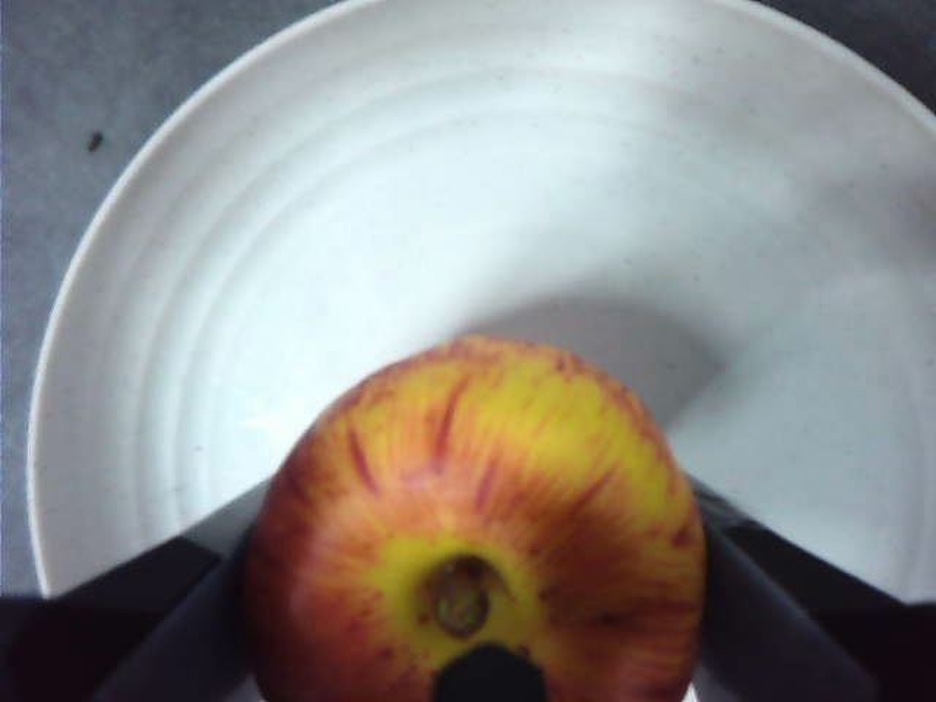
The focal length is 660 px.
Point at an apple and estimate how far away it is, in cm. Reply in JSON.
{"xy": [489, 493], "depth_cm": 7.9}
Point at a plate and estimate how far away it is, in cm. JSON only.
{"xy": [677, 190], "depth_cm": 13.4}
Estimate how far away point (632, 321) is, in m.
0.138
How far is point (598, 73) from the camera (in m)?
0.132
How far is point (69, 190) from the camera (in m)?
0.152
